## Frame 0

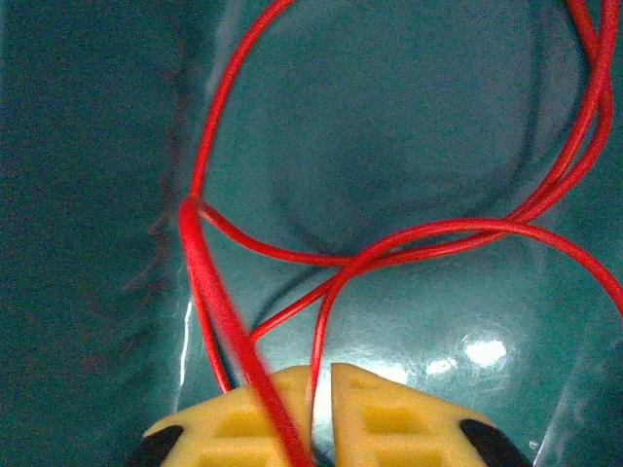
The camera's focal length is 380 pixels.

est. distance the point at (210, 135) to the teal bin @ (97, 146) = 39 mm
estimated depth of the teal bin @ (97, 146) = 84 mm
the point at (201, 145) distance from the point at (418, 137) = 66 mm
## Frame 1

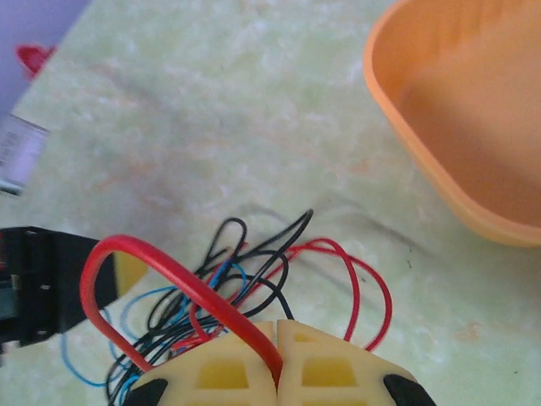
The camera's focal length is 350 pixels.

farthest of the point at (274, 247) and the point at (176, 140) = the point at (176, 140)
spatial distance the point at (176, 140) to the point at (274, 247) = 144 mm
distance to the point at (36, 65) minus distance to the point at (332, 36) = 215 mm
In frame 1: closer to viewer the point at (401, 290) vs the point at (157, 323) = the point at (401, 290)
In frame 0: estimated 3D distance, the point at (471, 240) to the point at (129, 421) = 124 mm
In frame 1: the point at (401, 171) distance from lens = 238 mm
